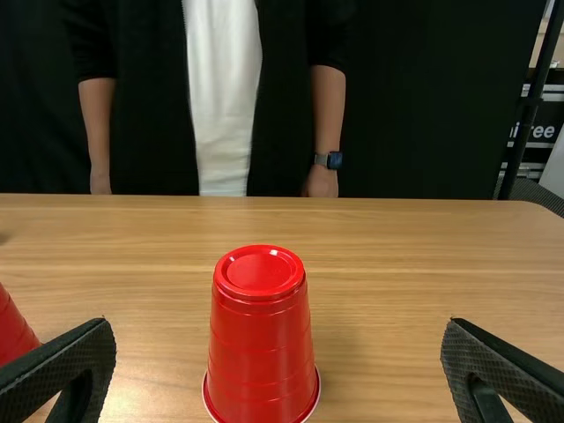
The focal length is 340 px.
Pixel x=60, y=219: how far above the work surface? It's 0 millimeters up.
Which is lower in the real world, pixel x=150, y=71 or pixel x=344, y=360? It's pixel x=344, y=360.
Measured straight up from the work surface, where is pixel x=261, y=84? It's 191 millimeters up.
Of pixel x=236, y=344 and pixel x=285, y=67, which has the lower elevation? Pixel x=236, y=344 is lower.
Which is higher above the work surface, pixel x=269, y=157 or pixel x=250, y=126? It's pixel x=250, y=126.
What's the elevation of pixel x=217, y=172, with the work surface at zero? It's 31 millimeters up.
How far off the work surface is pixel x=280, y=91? Its height is 179 millimeters.
